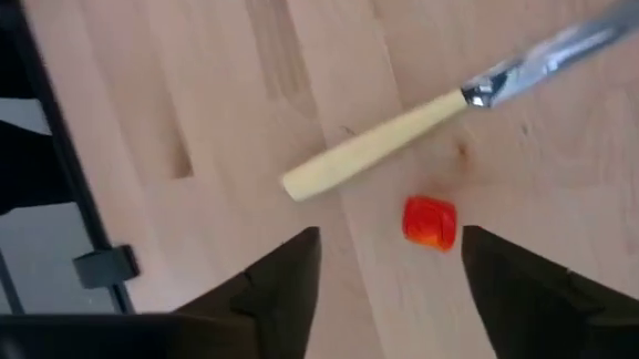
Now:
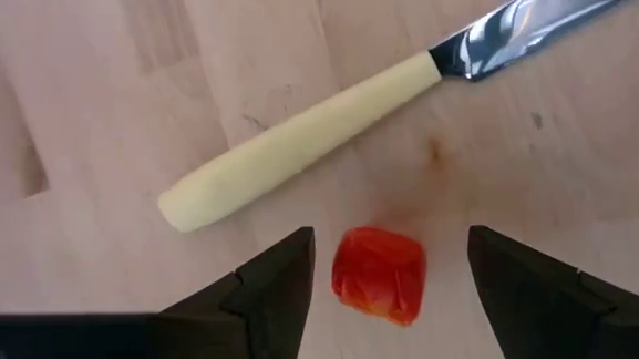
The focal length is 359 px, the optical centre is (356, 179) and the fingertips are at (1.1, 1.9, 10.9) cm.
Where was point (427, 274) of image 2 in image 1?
[457, 224]
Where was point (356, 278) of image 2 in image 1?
[417, 223]
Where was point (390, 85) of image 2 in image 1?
[436, 109]
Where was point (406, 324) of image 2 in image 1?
[447, 249]
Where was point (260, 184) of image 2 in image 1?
[351, 170]
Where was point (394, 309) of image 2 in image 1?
[440, 241]
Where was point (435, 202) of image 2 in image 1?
[463, 180]
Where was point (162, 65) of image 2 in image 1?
[283, 94]
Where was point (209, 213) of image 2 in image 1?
[317, 188]
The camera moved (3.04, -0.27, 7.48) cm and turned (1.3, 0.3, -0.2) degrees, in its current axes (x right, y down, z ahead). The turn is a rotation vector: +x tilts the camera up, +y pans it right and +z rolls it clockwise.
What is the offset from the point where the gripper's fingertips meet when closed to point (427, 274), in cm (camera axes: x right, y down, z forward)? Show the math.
Same point in image 1: (457, 224)
Lens distortion: small
Corrected for the turn = (457, 224) rotated by (-1.3, -0.3, 0.2) degrees = (455, 233)
Shift in y = 233 − 274 = -41 px
Pixels from centre = 233 − 179 = 54 px
Depth = (focal length × move down − pixels from centre × move ahead) ÷ shift = (359 × (-0.27) − 54 × 7.48) ÷ (-41) = (-96.93 − 403.92) ÷ (-41) = -500.85 ÷ (-41) = 12.2 cm
Right of the camera = (x − centre x) × depth ÷ focal length = (427 − 356) × 12.2 ÷ 359 = 2.4 cm
Down from the camera = (y − centre y) × depth ÷ focal length = (274 − 179) × 12.2 ÷ 359 = 3.2 cm
From the fingertips = (right, down, depth) − fingertips = (2.4, 3.2, 12.2) − (1.1, 1.9, 10.9) = (1.3, 1.3, 1.3) cm
Would the fingertips close on that exact spot? maybe
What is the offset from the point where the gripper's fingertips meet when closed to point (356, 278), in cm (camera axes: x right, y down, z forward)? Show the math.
Same point in image 1: (417, 223)
Lens distortion: small
Corrected for the turn = (417, 223) rotated by (-1.3, -0.3, 0.2) degrees = (415, 231)
Shift in x = 415 − 356 = 59 px
Pixels from centre = 415 − 356 = 59 px
Depth = (focal length × move right − pixels from centre × move ahead) ÷ shift = (359 × 3.04 − 59 × 7.48) ÷ 59 = (1091.36 − 441.32) ÷ 59 = 650.04 ÷ 59 = 11.0 cm
Right of the camera = (x − centre x) × depth ÷ focal length = (356 − 356) × 11.0 ÷ 359 = 0.0 cm
Down from the camera = (y − centre y) × depth ÷ focal length = (278 − 179) × 11.0 ÷ 359 = 3.0 cm
From the fingertips = (right, down, depth) − fingertips = (0.0, 3.0, 11.0) − (1.1, 1.9, 10.9) = (-1.1, 1.1, 0.1) cm
Would the fingertips close on that exact spot? maybe
